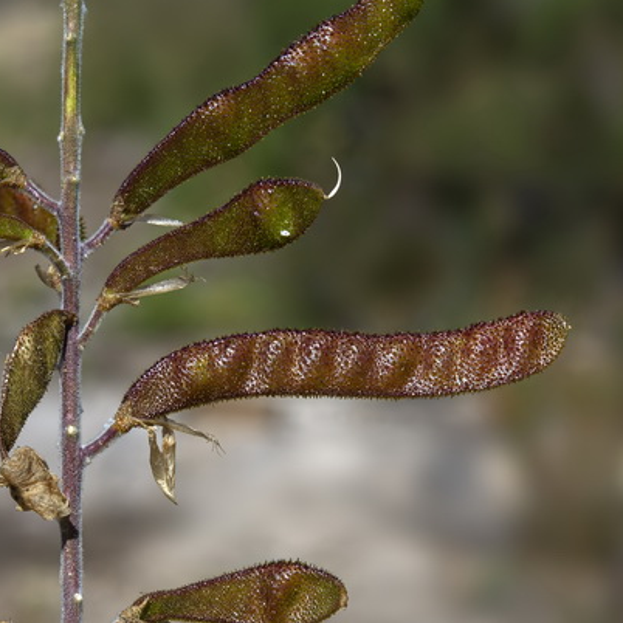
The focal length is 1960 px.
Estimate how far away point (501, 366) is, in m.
0.160
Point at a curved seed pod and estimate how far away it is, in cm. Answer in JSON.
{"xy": [343, 364], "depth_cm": 16.1}
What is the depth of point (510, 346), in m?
0.160
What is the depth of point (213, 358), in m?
0.165
